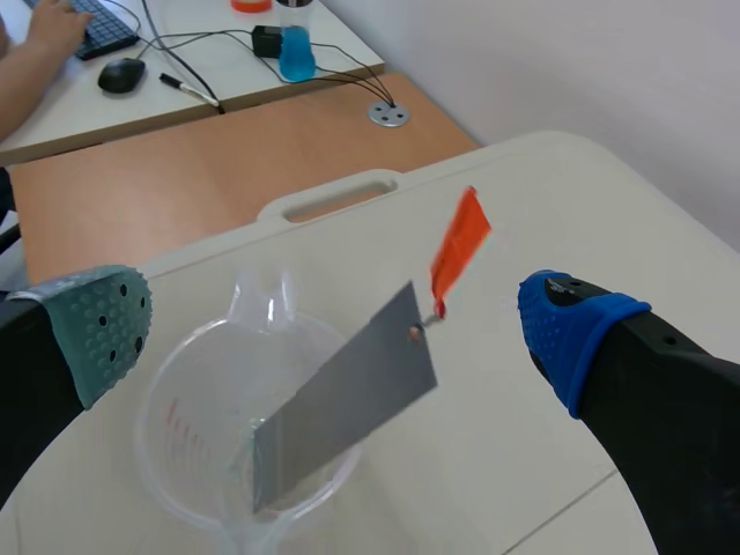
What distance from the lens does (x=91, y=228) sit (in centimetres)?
61.7

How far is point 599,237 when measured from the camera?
0.370 m

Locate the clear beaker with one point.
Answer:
(175, 464)

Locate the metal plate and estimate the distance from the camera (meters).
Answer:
[348,399], 0.181 meters

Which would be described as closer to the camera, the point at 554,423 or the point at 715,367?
the point at 715,367

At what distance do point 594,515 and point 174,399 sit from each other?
0.740 ft

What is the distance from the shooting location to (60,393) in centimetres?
8.7

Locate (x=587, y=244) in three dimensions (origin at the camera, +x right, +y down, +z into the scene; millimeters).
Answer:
(171, -25, 364)

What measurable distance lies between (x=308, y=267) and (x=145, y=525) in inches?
7.10

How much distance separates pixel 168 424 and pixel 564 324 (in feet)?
0.554

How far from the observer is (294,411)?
8.46 inches

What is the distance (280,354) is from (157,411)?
60 mm

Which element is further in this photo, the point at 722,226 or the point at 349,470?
the point at 722,226

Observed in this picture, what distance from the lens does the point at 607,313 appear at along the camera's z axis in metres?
0.086

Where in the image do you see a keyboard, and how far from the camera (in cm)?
(110, 28), 87.6 cm

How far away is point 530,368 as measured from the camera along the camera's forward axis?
0.966ft

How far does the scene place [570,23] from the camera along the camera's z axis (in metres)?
0.563

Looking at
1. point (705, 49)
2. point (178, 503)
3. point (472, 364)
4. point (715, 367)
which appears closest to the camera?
point (715, 367)

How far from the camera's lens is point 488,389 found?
0.932 feet

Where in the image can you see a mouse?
(121, 75)

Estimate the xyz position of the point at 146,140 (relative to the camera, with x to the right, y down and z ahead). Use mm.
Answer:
(-374, -218, 727)
